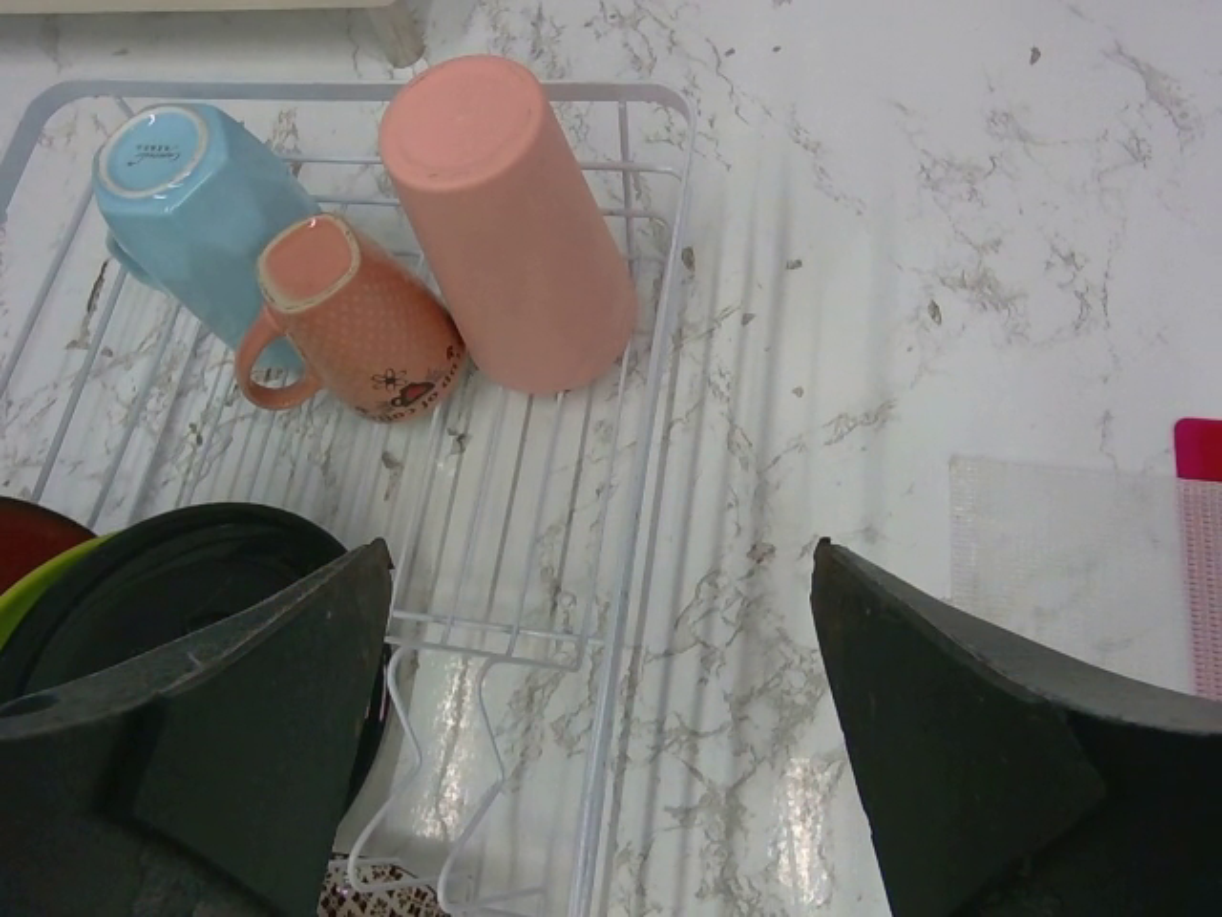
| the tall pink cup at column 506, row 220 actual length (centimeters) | 14.4 |
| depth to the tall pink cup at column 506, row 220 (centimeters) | 25.8 |
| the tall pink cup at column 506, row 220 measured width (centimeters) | 6.9 |
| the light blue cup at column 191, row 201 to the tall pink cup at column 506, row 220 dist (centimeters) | 13.3 |
